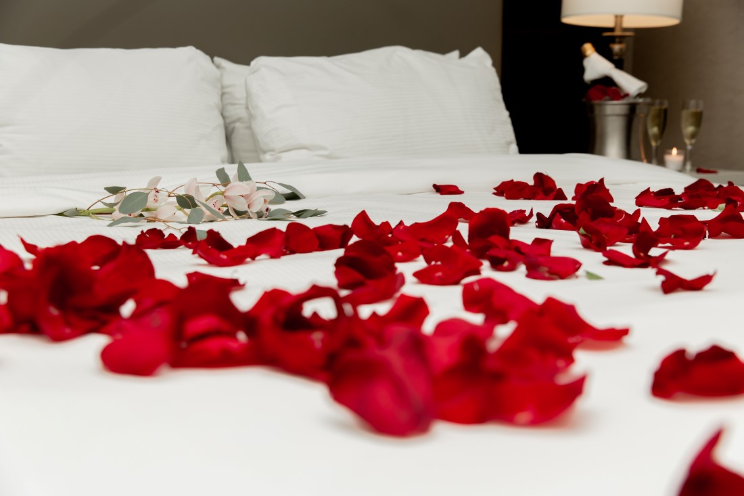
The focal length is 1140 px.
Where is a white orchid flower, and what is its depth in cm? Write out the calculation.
Pixel: (246, 197)
Endpoints: (222, 193), (272, 198)
Span in pixels = √((272 − 222)² + (198 − 193)²) = 50 px
Real span ≈ 7.9 cm
Depth = focal length × real span ÷ span in pixels = 1140 × 7.9 ÷ 50 = 180.1 cm
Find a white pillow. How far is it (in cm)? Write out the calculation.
Pixel: (377, 105)
Endpoints: (247, 105), (504, 107)
Span in pixels = √((504 − 247)² + (107 − 105)²) = 257 px
Real span ≈ 63.4 cm
Depth = focal length × real span ÷ span in pixels = 1140 × 63.4 ÷ 257 = 281.2 cm
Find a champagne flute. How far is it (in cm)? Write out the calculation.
Pixel: (690, 128)
Endpoints: (686, 172), (693, 100)
Span in pixels = √((693 − 686)² + (172 − 100)²) = 72 px
Real span ≈ 20.6 cm
Depth = focal length × real span ÷ span in pixels = 1140 × 20.6 ÷ 72 = 326.2 cm
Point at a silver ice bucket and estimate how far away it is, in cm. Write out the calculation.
Pixel: (618, 128)
Endpoints: (596, 101), (645, 161)
Span in pixels = √((645 − 596)² + (161 − 101)²) = 77 px
Real span ≈ 22.7 cm
Depth = focal length × real span ÷ span in pixels = 1140 × 22.7 ÷ 77 = 336.1 cm
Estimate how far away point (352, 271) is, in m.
1.422
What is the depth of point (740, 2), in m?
3.486
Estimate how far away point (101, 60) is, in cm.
260.8
